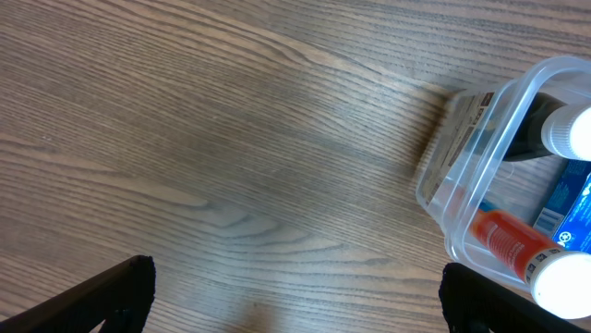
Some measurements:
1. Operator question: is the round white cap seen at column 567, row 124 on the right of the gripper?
Yes
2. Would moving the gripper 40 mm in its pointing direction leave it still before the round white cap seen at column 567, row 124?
Yes
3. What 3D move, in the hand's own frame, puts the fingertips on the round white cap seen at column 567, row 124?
Right by 141 mm, up by 25 mm, forward by 77 mm
